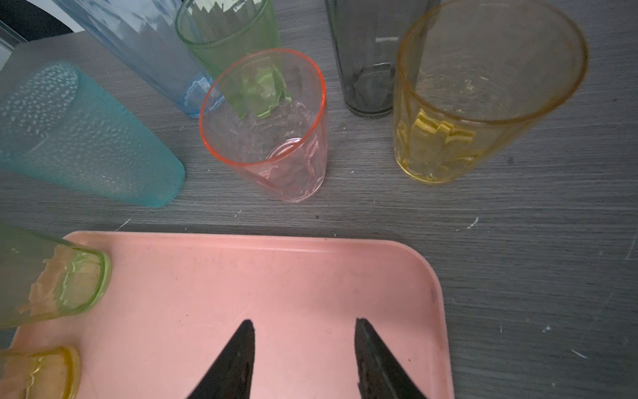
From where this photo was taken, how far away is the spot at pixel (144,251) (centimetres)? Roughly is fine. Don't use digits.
twenty-three centimetres
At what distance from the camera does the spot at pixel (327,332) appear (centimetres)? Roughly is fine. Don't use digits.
seventeen centimetres
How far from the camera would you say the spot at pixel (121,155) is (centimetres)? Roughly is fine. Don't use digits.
eighteen centimetres
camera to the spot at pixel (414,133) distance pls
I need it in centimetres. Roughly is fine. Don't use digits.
fourteen centimetres
